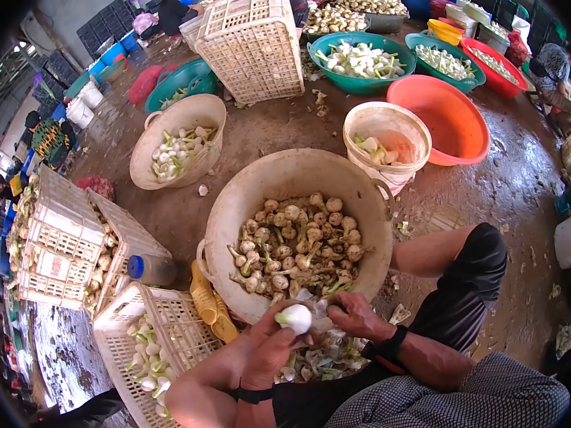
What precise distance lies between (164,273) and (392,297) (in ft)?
2.493

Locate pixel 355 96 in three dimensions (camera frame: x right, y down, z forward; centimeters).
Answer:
(34.1, -58.3, 93.0)

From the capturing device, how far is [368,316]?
1.093 ft

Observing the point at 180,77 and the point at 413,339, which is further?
the point at 180,77

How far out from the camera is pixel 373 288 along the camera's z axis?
19.19 inches

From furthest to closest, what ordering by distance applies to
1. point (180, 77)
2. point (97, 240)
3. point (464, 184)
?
point (180, 77) → point (464, 184) → point (97, 240)

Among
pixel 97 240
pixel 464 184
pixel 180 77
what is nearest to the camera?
pixel 97 240

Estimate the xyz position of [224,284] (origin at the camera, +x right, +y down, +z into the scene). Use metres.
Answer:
(-0.171, 0.198, 0.576)

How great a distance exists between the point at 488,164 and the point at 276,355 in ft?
3.885

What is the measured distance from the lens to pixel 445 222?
0.660m

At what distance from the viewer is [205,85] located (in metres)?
1.037

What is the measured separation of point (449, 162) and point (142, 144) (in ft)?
4.701

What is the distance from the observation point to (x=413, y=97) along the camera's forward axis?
0.828m

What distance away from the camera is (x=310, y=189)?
2.526ft

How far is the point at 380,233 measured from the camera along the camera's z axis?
55.3 cm

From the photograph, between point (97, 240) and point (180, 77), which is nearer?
point (97, 240)

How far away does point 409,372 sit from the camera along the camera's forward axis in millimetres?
274

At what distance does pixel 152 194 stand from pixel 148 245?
1.289 feet

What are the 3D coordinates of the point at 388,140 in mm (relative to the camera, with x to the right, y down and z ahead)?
(391, -284, 742)

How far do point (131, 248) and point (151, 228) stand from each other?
35.1cm

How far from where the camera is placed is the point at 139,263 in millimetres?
554

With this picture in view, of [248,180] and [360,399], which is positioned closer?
[360,399]

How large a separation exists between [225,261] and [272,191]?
0.990 ft
